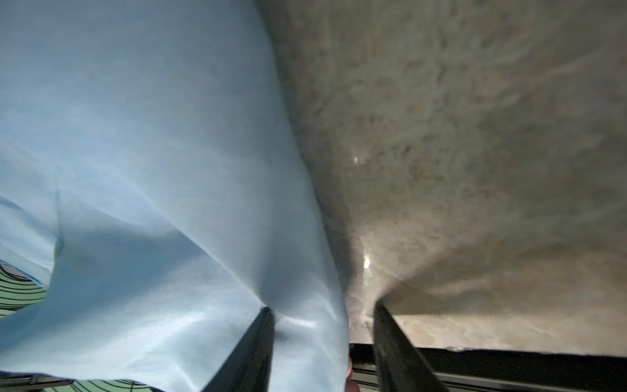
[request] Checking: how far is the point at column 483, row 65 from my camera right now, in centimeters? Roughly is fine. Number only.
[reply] 3
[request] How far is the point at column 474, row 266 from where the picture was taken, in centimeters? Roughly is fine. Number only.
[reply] 6
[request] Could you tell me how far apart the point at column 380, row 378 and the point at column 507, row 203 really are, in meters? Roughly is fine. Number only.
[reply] 0.08
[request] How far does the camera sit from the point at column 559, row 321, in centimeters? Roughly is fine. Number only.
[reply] 7
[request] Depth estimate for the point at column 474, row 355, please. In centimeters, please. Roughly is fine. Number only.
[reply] 10
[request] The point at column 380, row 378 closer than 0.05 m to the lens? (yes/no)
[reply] no
